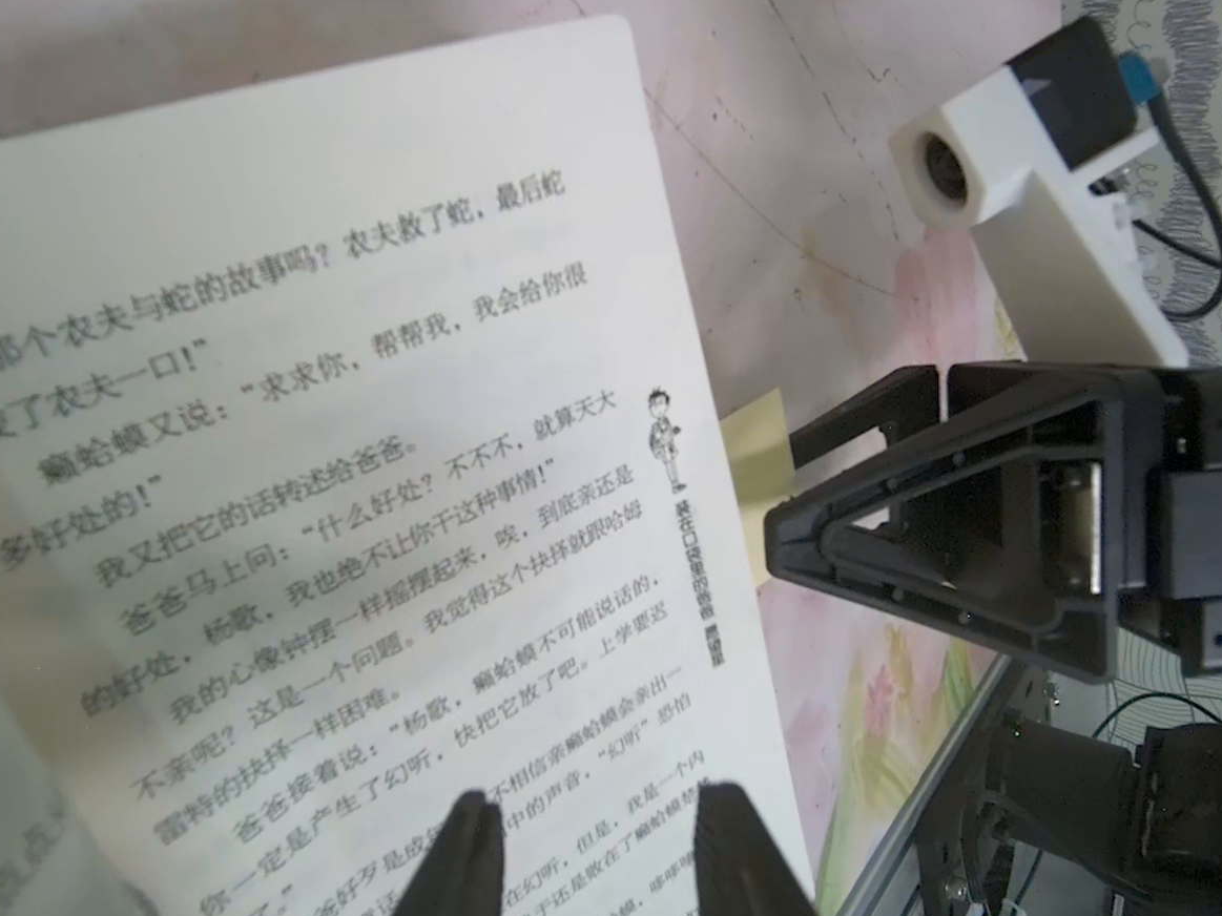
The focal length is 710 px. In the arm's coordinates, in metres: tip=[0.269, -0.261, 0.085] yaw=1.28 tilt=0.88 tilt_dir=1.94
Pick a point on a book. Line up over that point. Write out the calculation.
Book: pixel (246, 379)
Where the gripper would land: (414, 723)
Gap right in the image ≈ -0.031 m
Gap up in the image ≈ 0.059 m
Image right, in the arm's axes = (cos(yaw), sin(yaw)) = (cos(1.28), sin(1.28)) = (0.287, 0.958)
Image up, in the arm's axes = (-sin(yaw), cos(yaw)) = (-0.958, 0.287)
Move = gap right * image right + gap up * image up = -0.031 * (0.287, 0.958) + 0.059 * (-0.958, 0.287) = (-0.065, -0.013) m
Target = tip + move = (0.269, -0.261) + (-0.065, -0.013) = (0.204, -0.274) m
Distance to move = sqrt((-0.065)^2 + (-0.013)^2) = 0.066 m
Lined up before moving (within 0.02 m)? 0.066 >= 0.02, so no
